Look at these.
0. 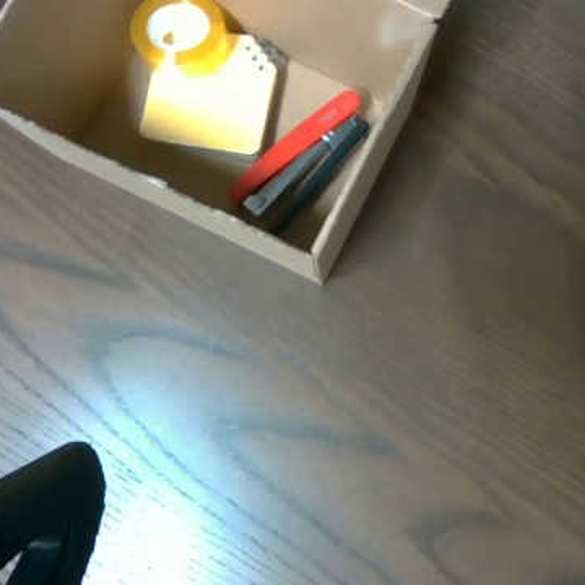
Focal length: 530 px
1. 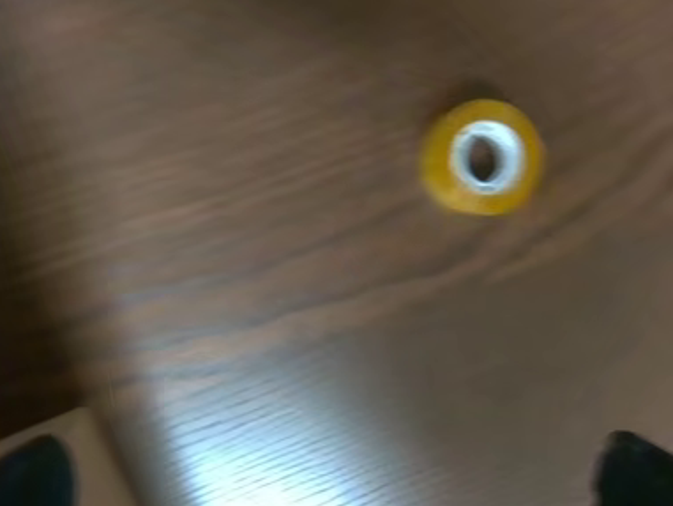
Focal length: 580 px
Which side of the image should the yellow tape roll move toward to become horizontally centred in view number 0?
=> right
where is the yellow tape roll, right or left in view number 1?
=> right
